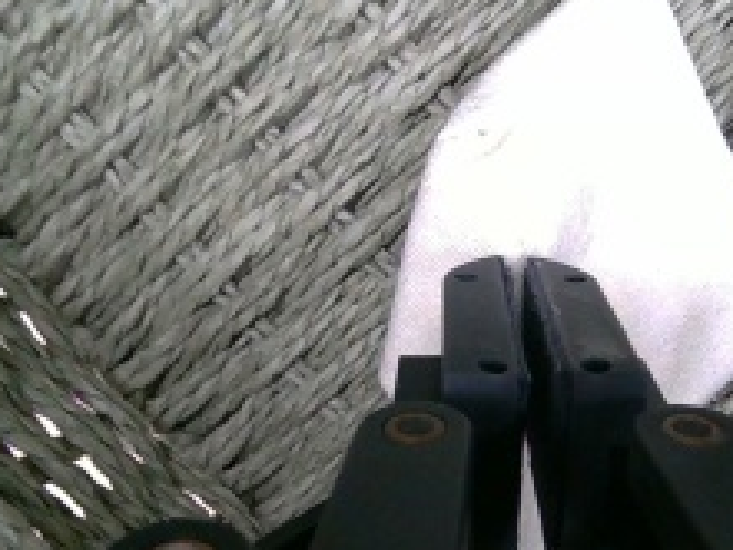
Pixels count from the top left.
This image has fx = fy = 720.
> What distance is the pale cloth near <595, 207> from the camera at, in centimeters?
The pale cloth near <595, 207> sits about 11.0 cm away.
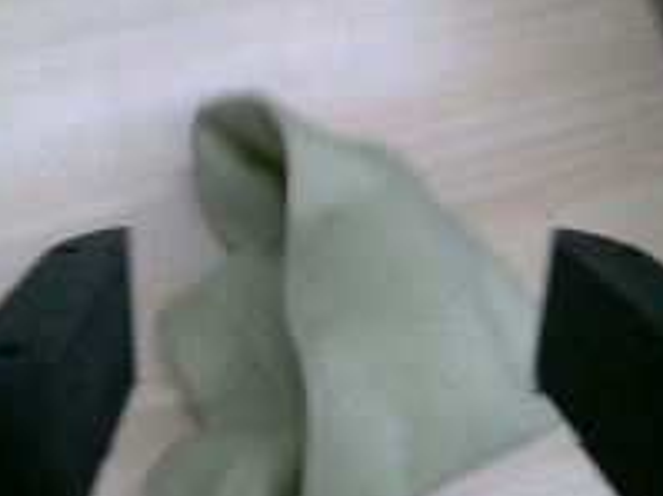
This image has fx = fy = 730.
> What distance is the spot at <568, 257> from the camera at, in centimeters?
The spot at <568, 257> sits about 9.9 cm away.
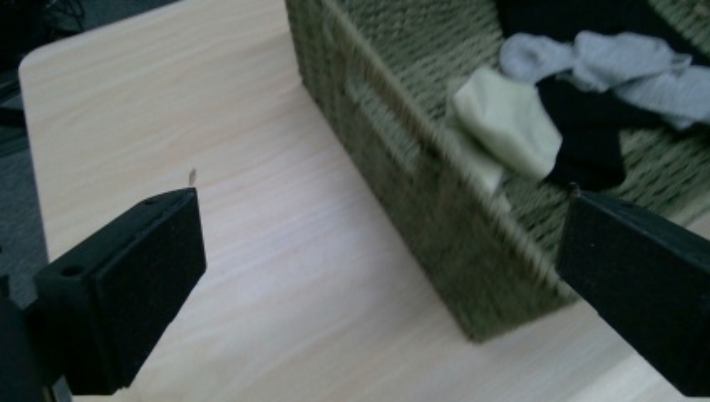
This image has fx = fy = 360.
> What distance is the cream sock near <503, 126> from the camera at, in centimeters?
The cream sock near <503, 126> sits about 22.9 cm away.
